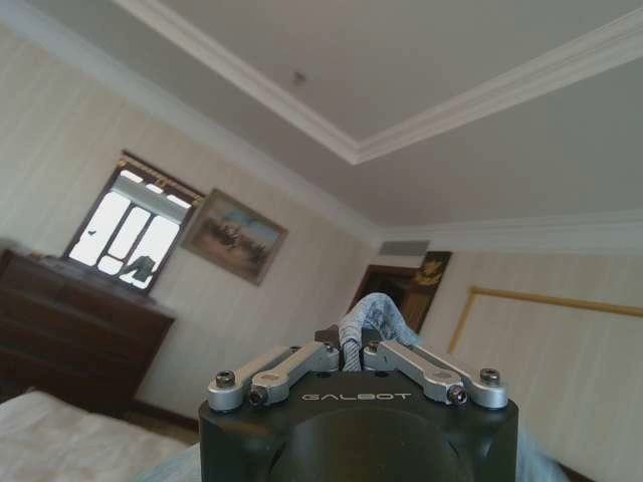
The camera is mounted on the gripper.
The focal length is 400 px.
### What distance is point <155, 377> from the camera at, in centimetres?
337.9 cm

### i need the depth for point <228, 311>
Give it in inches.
143.2 in

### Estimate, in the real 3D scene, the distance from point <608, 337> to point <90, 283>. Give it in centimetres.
314.3 cm

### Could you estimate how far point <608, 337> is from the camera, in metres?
1.912 m

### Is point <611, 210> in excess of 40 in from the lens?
yes

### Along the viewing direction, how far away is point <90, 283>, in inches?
108.8 in

